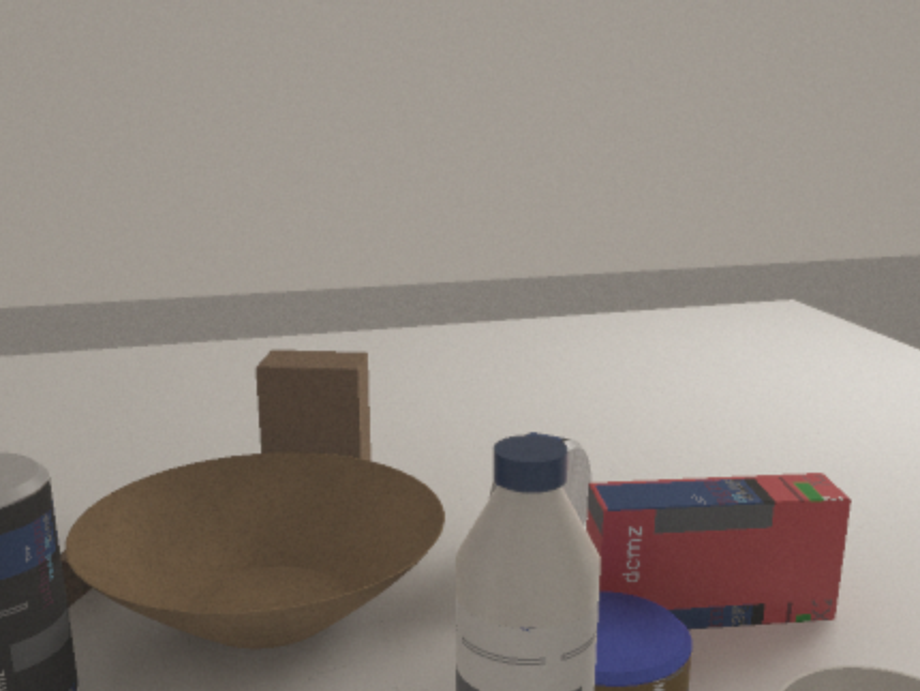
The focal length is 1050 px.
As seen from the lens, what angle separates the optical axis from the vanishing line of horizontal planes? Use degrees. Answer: about 16 deg
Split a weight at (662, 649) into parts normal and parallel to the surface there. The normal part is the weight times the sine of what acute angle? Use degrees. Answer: about 89 deg
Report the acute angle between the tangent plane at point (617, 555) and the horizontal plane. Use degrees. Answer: about 90 deg
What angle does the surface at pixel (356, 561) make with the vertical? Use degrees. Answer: about 50 deg
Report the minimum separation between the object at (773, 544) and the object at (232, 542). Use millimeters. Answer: about 82 mm
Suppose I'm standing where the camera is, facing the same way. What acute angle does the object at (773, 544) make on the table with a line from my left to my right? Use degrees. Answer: about 6 deg
